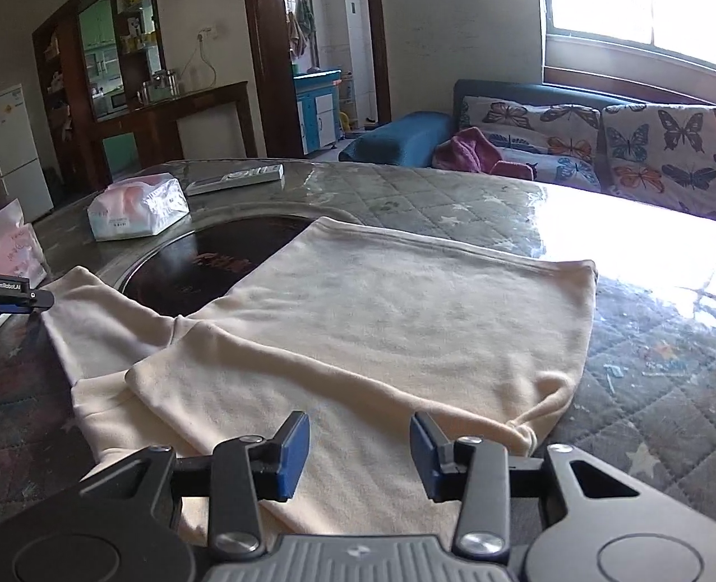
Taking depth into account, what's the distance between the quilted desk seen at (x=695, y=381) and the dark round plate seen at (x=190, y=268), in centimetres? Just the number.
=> 46.2
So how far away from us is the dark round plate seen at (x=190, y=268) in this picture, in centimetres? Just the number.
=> 41.1
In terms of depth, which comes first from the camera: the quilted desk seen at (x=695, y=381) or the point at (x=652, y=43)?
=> quilted desk seen at (x=695, y=381)
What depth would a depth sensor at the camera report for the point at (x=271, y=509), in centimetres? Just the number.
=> 16.8
